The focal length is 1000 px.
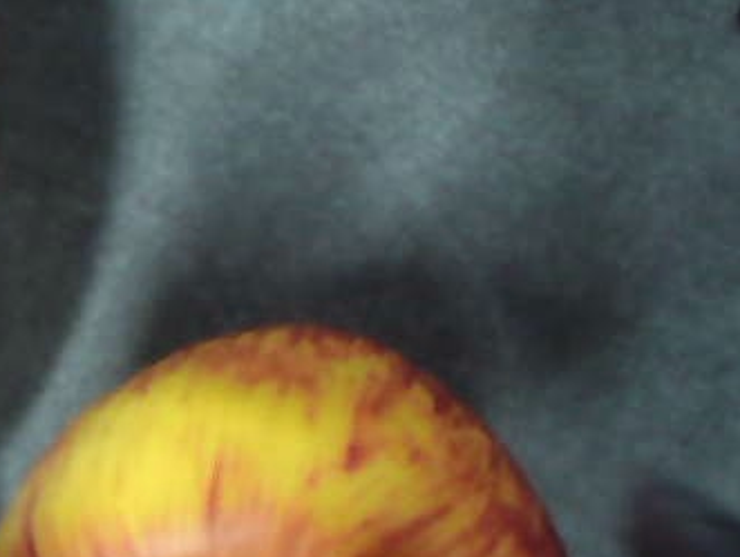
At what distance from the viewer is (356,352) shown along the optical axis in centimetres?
11.1

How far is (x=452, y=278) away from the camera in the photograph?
15.9 centimetres

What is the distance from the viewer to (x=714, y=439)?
6.32 inches

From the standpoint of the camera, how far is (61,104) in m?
0.16

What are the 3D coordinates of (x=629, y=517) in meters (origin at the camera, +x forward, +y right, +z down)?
(0.160, 0.041, 0.038)

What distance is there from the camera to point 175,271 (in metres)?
0.16

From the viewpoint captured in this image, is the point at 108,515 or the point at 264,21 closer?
the point at 108,515

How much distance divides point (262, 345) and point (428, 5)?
0.236 feet

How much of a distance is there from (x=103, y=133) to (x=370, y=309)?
50 mm

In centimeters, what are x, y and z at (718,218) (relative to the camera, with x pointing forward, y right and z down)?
(15.9, 5.4, -0.9)

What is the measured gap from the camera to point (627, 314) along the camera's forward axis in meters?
0.16

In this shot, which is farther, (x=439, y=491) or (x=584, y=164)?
(x=584, y=164)

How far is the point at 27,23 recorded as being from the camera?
0.16m

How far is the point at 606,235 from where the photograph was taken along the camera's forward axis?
0.16 metres

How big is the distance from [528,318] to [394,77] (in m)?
0.04

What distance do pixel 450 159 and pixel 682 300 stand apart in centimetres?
4.2

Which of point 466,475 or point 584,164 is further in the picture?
point 584,164

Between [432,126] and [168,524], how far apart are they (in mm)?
84

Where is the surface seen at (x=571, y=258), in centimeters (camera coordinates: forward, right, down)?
(15.9, 3.1, -0.3)

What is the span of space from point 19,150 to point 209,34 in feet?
0.12

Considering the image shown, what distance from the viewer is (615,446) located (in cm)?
16.0
